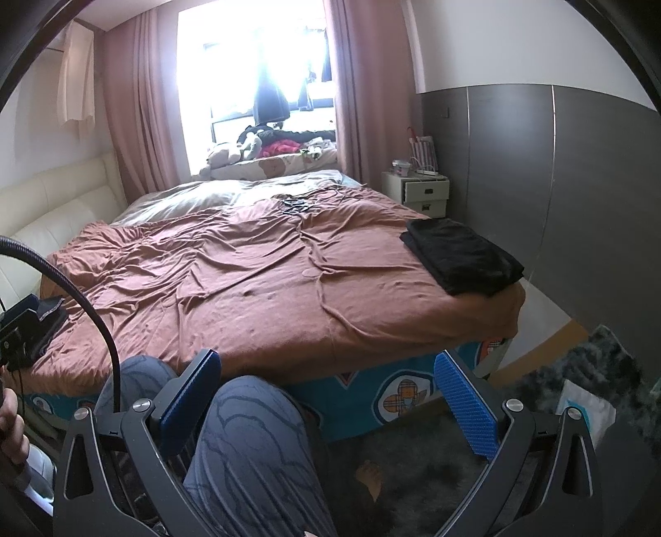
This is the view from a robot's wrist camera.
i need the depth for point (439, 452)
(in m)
0.519 m.
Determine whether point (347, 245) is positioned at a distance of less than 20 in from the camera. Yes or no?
No.
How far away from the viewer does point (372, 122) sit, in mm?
1391 mm.
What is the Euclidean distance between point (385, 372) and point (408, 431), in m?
0.274 m.
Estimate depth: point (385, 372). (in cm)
45.9 cm.
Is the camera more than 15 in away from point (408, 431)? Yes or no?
Yes.
